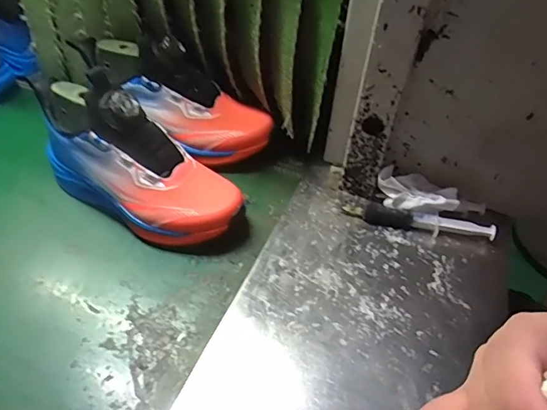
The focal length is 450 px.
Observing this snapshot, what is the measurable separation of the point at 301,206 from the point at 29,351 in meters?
0.302

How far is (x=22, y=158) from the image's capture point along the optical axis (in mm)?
572

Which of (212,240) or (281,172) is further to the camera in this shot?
(281,172)

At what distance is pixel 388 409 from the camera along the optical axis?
0.349m

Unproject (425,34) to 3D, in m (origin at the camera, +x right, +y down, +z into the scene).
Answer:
(0.144, -0.161, 0.423)

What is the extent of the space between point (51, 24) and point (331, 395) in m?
0.571

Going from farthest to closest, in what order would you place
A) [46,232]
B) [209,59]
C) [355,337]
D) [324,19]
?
[209,59] > [46,232] > [324,19] > [355,337]

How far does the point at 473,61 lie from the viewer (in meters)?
0.416

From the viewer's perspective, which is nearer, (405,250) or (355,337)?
(355,337)

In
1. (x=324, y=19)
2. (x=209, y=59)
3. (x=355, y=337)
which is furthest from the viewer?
(x=209, y=59)

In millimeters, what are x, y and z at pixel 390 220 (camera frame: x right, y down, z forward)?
(130, 17, 494)

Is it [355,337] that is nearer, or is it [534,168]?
[355,337]

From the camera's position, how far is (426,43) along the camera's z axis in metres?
0.427

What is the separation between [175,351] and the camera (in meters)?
0.404

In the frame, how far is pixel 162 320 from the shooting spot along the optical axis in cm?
42.6

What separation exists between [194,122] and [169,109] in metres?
0.035

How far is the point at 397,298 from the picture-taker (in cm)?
42.3

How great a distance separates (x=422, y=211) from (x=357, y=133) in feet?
0.365

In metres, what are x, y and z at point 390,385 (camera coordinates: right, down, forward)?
(0.095, 0.146, 0.363)

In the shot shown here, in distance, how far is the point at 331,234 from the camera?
478 mm

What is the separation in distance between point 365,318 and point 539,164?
0.251m

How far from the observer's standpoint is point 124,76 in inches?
21.63

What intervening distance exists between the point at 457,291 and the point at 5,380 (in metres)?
0.417
